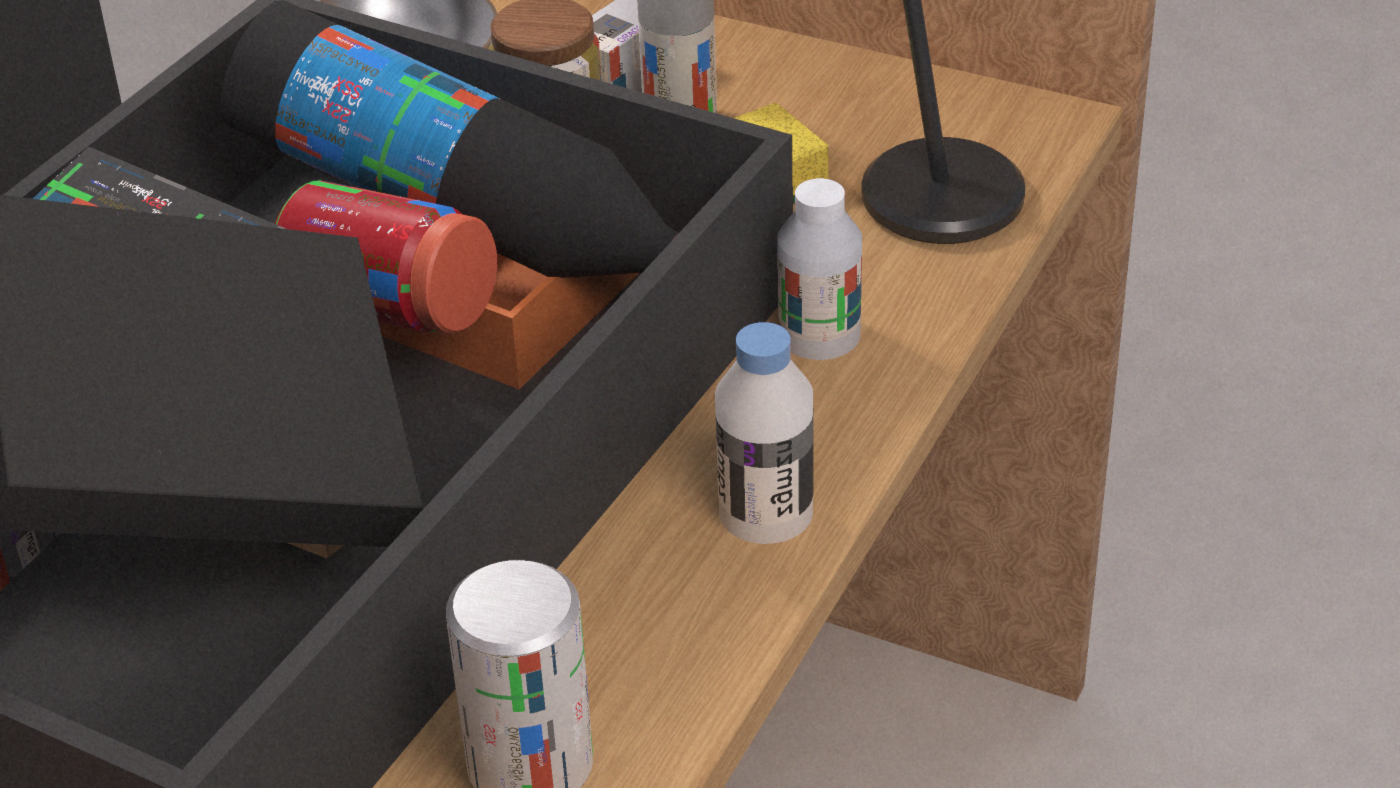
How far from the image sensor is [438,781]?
1.262 m

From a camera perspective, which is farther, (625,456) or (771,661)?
(625,456)

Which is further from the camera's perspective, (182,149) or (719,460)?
(182,149)

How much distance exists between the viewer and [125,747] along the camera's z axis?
44.35 inches

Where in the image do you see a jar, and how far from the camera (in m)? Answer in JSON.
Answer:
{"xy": [406, 252], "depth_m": 1.395}

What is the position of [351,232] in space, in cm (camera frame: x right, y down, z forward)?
(-20.4, -9.4, 141.4)

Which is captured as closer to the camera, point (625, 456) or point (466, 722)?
point (466, 722)

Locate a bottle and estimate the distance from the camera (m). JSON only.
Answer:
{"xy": [820, 273], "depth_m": 1.475}

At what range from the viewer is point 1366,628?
2.174 metres

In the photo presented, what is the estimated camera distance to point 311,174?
1687mm

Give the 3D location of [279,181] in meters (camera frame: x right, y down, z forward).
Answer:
(-0.292, -0.148, 1.682)

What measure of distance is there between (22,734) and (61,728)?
2.4 cm

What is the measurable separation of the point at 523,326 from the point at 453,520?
0.826 feet

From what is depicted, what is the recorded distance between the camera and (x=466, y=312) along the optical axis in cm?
142.7

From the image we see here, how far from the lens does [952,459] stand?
2.008 meters

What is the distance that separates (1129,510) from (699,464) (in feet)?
3.119

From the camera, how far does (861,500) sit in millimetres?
1418

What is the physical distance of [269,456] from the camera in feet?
4.150

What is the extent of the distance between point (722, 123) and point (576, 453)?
26.6 cm
